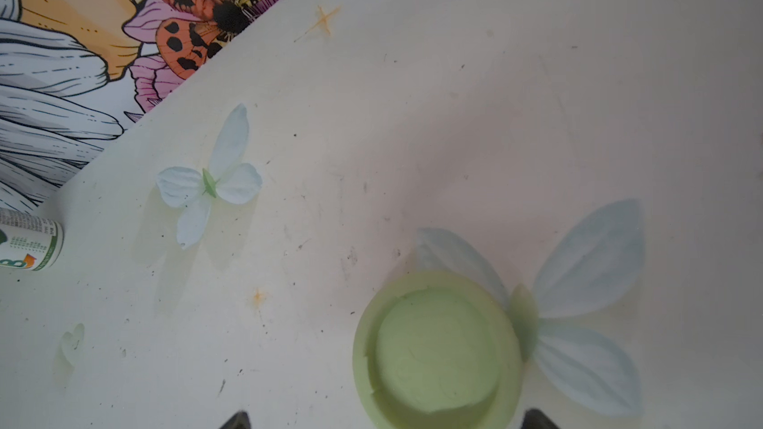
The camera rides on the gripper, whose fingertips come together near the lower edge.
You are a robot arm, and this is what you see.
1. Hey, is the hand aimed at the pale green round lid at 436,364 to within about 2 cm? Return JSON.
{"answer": false}
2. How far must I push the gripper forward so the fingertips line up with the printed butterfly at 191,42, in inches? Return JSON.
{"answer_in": 10.1}
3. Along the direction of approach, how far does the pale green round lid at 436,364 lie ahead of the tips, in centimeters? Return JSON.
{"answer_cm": 4.9}
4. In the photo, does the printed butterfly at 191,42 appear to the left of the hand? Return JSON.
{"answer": true}
